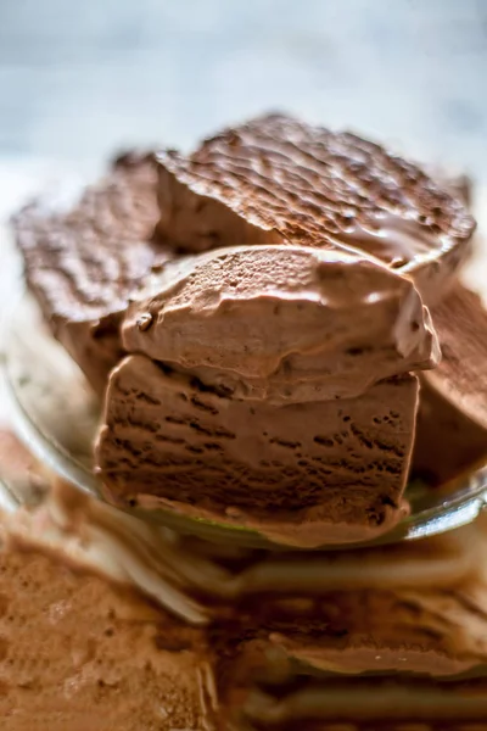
What depth does the camera see the chocolate ice cream scoop at pixel [258, 456] at? I need it in metres.
0.258 meters.
